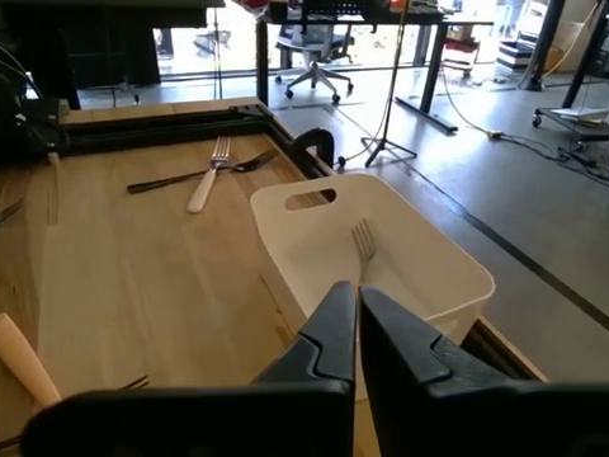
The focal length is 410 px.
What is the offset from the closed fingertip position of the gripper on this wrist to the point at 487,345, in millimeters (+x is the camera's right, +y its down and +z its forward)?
(135, 78, 221)

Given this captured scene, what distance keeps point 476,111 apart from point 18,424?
384.0 cm

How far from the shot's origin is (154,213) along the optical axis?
0.492 m

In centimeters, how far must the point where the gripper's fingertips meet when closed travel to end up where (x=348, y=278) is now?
30.7

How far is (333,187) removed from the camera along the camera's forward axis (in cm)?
42.5

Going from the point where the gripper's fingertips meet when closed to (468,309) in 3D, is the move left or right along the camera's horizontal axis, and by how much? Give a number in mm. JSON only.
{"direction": "right", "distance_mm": 99}

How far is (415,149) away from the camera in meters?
2.827

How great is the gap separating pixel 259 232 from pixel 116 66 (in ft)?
10.879

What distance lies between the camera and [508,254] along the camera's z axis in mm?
1900

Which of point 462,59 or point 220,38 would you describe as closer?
point 220,38

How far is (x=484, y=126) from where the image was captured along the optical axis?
3251 millimetres

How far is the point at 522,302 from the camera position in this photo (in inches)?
64.53

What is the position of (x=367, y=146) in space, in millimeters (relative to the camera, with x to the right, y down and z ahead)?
(431, -556, 2779)

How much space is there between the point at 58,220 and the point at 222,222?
0.179m

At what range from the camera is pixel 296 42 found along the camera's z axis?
329.8cm

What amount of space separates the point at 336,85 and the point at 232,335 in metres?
3.452

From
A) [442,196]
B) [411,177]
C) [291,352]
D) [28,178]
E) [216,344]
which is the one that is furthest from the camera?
[411,177]

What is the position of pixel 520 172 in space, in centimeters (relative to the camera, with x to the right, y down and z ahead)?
(142.1, -37.1, 261.5)

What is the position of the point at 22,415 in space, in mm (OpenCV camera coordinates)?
(-192, 127, 287)

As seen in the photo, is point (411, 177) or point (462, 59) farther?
point (462, 59)

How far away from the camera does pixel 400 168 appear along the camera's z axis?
2.580 meters

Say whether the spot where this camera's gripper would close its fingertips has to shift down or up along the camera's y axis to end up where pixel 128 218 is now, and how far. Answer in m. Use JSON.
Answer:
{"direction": "up", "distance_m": 0.029}

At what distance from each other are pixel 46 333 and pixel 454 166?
8.631 ft

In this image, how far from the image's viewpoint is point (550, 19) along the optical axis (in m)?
3.853

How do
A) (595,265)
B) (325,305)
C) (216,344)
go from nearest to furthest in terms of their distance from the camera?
(325,305)
(216,344)
(595,265)

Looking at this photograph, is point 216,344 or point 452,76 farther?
point 452,76

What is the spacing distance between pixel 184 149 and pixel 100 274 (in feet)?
0.928
